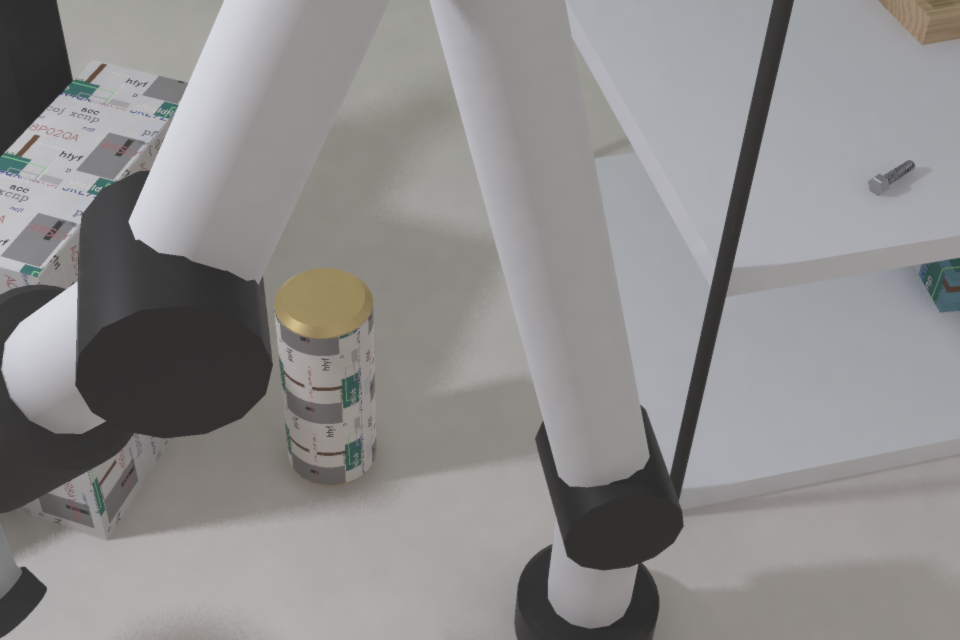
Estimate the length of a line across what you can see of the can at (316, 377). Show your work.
Actual span ≈ 5.1 cm
Endpoints: (281, 379), (374, 374)
Apparent span = √((374 − 281)² + (379 − 374)²) = 93 px
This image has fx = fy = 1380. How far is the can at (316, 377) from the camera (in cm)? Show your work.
Distance from the camera = focal length × actual span ÷ apparent span = 1380 × 5.1 ÷ 93 = 75.7 cm
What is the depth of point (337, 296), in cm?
74.1
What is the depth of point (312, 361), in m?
0.739
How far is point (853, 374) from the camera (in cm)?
87.7
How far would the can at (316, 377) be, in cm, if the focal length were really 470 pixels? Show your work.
Distance from the camera = focal length × actual span ÷ apparent span = 470 × 5.1 ÷ 93 = 25.8 cm
